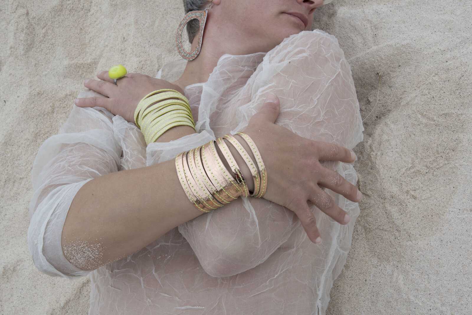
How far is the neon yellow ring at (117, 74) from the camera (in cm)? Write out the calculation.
Edges: (110, 78), (123, 66)
Actual span: about 2.5 cm
Apparent span = sqrt((123 - 110)^2 + (78 - 66)^2) = 18 px
Focal length: about 630 px
Depth = focal length * actual span / apparent span = 630 * 2.5 / 18 = 87.5 cm
